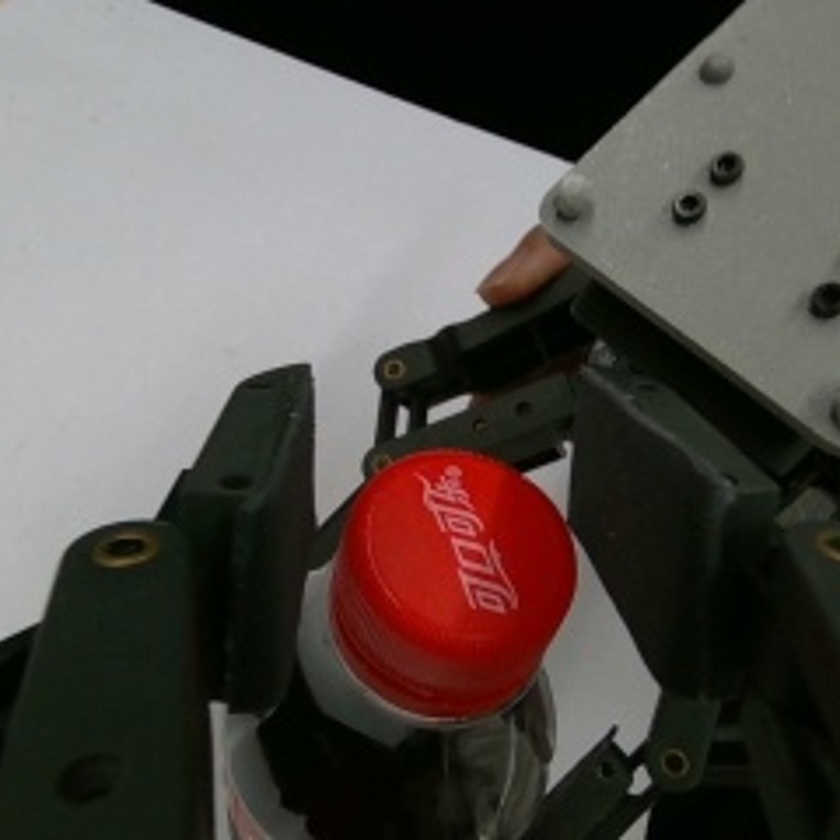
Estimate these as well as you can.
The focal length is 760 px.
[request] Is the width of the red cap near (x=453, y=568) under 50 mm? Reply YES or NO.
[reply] YES.
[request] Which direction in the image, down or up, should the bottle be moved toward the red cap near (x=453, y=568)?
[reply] Up.
